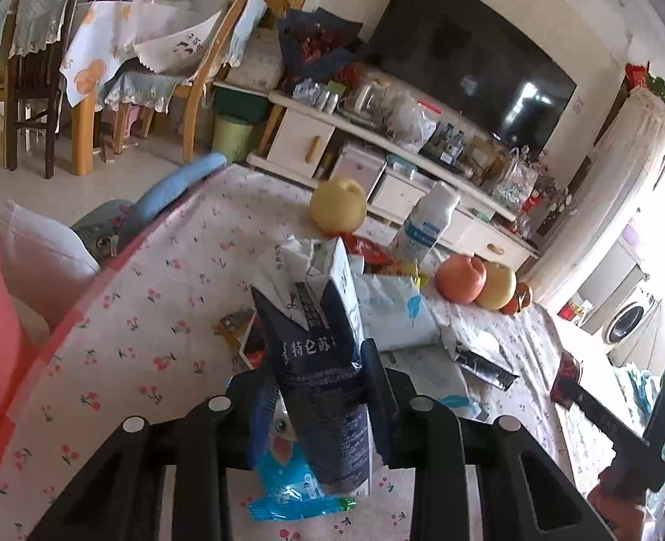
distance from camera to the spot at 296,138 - 1255 millimeters
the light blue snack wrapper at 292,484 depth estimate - 138 millimeters
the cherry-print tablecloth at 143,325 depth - 194 millimeters
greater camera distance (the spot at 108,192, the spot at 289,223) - the spot at 108,192
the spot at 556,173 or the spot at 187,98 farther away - the spot at 556,173
